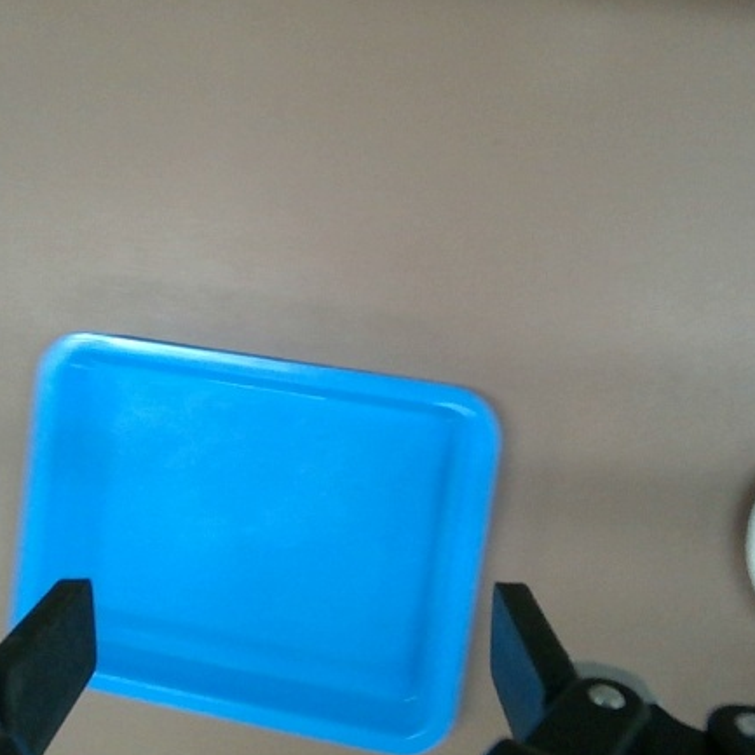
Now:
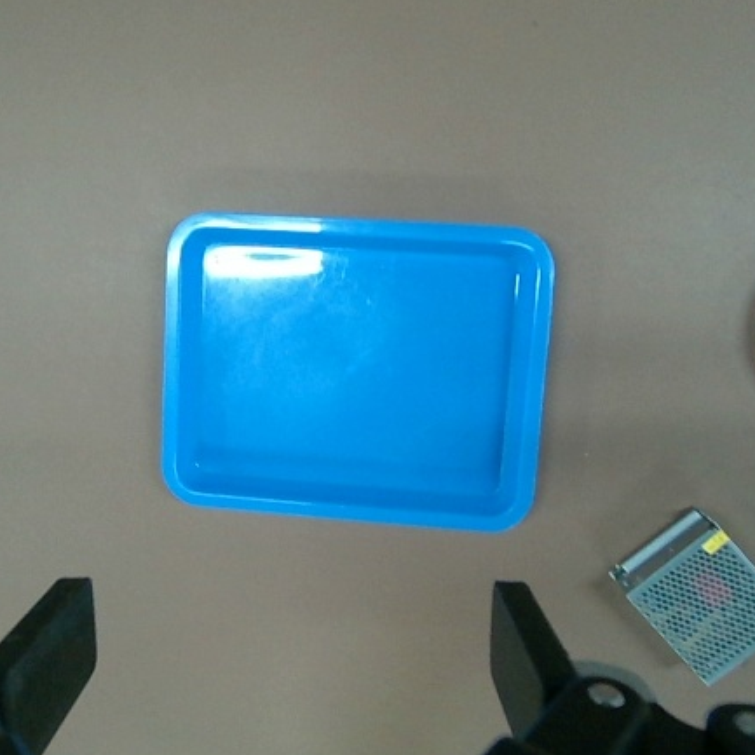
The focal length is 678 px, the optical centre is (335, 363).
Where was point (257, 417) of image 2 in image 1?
[131, 576]
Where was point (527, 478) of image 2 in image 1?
[446, 696]
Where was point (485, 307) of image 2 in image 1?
[414, 474]
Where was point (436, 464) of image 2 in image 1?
[341, 658]
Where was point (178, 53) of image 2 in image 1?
[79, 138]
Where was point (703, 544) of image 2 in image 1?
out of view
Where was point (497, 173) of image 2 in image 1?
[441, 314]
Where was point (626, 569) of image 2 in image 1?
out of view
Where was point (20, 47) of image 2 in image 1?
out of view
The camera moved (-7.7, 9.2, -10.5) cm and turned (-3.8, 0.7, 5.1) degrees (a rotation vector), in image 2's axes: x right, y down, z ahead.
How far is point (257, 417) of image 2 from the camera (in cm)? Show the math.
In image 1: (131, 576)
Lens distortion: small
Corrected for the turn = (131, 576) rotated by (3.8, -0.7, -5.1) degrees = (143, 545)
Disparity in y = 545 - 417 = 128 px
Pixels from centre = 545 - 363 = 182 px
Depth = (focal length * move down - pixels from centre * move ahead) / disparity = (678 * 9.2 - 182 * (-10.5)) / 128 = (6237.6 - (-1911)) / 128 = 8148.6 / 128 = 63.7 cm
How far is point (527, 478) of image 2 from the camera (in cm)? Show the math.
In image 1: (446, 696)
Lens distortion: small
Corrected for the turn = (446, 696) rotated by (3.8, -0.7, -5.1) degrees = (461, 631)
Disparity in y = 631 - 478 = 153 px
Pixels from centre = 631 - 363 = 268 px
Depth = (focal length * move down - pixels from centre * move ahead) / disparity = (678 * 9.2 - 268 * (-10.5)) / 153 = (6237.6 - (-2814)) / 153 = 9051.6 / 153 = 59.2 cm
